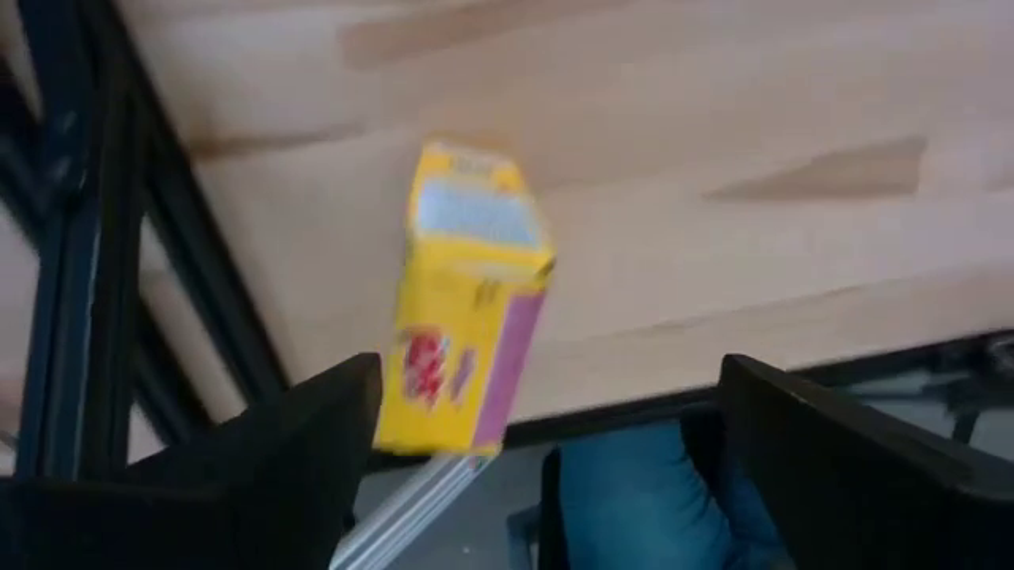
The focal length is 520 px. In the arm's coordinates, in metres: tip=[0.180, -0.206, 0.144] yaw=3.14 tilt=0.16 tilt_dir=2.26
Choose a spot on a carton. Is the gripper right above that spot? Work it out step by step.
Carton: pixel (480, 255)
Where the gripper would land: (533, 299)
Offset right in the image ≈ -0.014 m
Offset up in the image ≈ 0.013 m
Image right, in the arm's axes = (cos(yaw), sin(yaw)) = (cos(3.14), sin(3.14)) = (-1.000, 0.002)
Image up, in the arm's axes = (-sin(yaw), cos(yaw)) = (-0.002, -1.000)
Move = offset right × image right + offset up × image up = -0.014 × (-1.000, 0.002) + 0.013 × (-0.002, -1.000) = (0.014, -0.013) m
Target = tip + move = (0.180, -0.206) + (0.014, -0.013) = (0.194, -0.219) m
Length of the move = √(0.014² + (-0.013)²) = 0.019 m
Lined up (within 0.02 m)? 0.019 < 0.02, so yes
